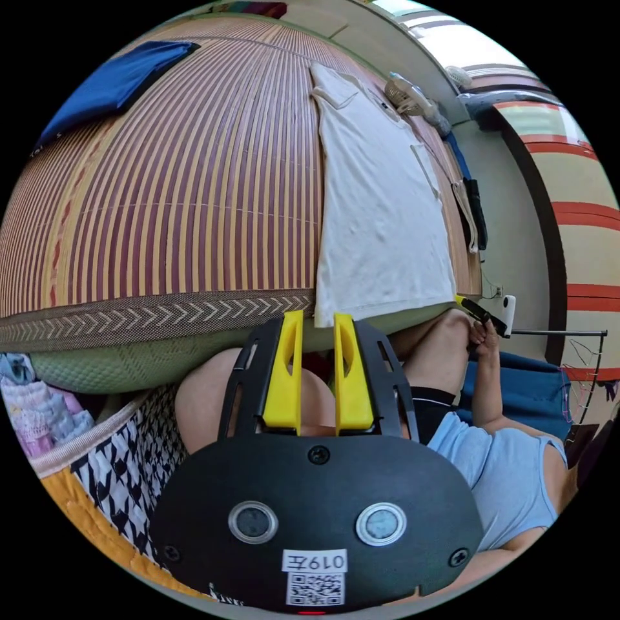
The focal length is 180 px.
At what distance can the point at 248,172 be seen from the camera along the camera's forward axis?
0.548 feet

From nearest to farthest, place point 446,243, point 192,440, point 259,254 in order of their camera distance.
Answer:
1. point 192,440
2. point 259,254
3. point 446,243

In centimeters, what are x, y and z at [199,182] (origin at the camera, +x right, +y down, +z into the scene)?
(-11.9, -13.9, 13.6)

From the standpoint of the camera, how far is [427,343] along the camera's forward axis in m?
0.639

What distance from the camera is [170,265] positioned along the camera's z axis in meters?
0.132

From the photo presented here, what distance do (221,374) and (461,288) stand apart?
999 mm

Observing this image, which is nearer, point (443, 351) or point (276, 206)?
point (276, 206)

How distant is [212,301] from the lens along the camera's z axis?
160 millimetres

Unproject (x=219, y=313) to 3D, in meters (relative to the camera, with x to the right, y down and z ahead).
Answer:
(-0.093, -0.002, 0.165)

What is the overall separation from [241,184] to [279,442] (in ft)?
0.763

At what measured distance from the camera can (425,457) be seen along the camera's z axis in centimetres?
4.2

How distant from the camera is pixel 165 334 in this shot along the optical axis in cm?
13.2

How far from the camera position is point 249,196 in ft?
0.566

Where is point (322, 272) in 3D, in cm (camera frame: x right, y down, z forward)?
(1.2, -5.7, 23.4)

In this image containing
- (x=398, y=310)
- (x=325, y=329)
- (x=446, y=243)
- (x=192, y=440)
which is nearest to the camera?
(x=192, y=440)

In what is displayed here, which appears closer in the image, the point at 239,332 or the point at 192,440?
the point at 192,440

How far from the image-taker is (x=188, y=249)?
141 mm

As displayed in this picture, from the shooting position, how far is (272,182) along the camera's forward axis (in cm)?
18.6

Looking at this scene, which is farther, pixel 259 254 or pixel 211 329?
pixel 259 254

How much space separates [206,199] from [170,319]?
12.4 centimetres

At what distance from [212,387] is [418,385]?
0.678 meters

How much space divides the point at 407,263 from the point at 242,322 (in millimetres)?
370

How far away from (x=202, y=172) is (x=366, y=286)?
0.927ft
